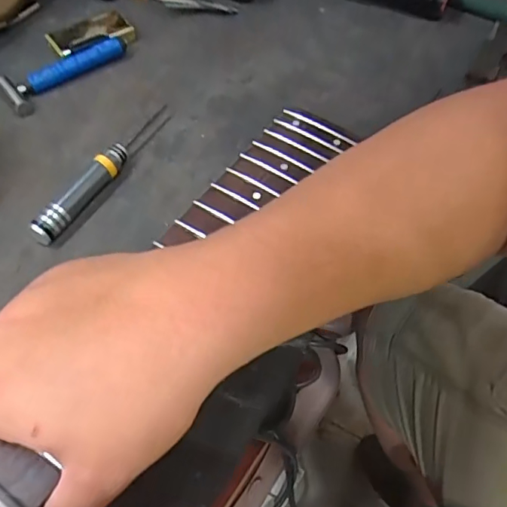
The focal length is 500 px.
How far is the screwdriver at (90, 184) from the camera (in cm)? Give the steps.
Edges: (165, 104), (36, 239)
True size parallel to the image plane ~ 13.3 cm
Apparent size = sqrt((165 - 36)**2 + (239 - 104)**2) = 187 px
Depth = focal length * true size / apparent size = 500 * 13.3 / 187 = 35.6 cm
